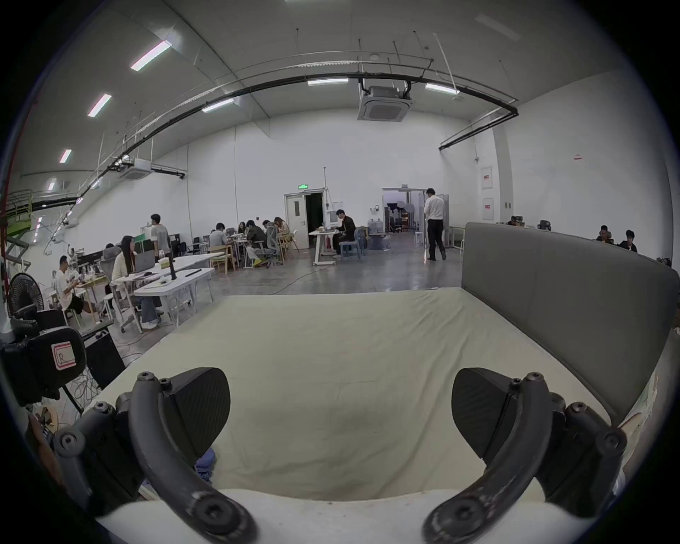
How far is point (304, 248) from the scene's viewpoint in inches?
291.25

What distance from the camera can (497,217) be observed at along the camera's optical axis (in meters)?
5.787

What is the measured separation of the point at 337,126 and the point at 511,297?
25.033 feet

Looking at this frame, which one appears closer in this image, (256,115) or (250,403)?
(250,403)

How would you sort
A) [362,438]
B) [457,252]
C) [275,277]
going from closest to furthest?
[362,438] < [275,277] < [457,252]

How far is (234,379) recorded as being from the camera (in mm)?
633

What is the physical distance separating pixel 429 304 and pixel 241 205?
7.656 meters

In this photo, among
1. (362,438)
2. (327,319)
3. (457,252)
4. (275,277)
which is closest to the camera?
(362,438)

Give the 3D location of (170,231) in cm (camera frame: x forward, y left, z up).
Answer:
(697.9, 781.8, 185.4)

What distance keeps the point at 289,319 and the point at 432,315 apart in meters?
0.824

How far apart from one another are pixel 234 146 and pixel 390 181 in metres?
6.199

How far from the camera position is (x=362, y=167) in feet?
21.462

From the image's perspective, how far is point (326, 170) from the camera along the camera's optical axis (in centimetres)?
656.9

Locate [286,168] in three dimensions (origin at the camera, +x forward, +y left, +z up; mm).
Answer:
(6532, 1937, 3751)

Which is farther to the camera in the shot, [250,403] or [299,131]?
[299,131]

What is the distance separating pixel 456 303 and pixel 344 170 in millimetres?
6659

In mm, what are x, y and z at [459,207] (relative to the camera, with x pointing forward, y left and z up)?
(6806, -4710, 2560)

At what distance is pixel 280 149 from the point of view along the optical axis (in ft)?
20.746

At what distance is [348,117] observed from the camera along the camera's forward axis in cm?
598.2

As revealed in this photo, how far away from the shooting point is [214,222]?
6.988 meters

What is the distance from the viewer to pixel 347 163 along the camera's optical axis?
21.310ft

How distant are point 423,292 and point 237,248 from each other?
4.804 metres
